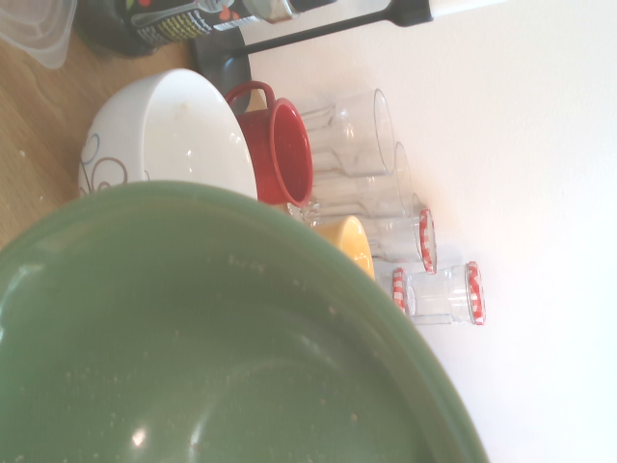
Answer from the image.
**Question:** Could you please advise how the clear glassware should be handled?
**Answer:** Grip it gently and lift it slowly, as glass can break or slip easily.

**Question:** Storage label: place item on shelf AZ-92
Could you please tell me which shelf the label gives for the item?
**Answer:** Shelf AZ-92

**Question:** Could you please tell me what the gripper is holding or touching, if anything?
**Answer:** No gripper fingers are visible, so I can't tell whether it is holding anything.

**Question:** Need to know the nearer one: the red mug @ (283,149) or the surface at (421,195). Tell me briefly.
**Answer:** Closer: the red mug @ (283,149)

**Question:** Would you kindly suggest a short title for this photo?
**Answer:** Kitchenware on a Wooden Counter

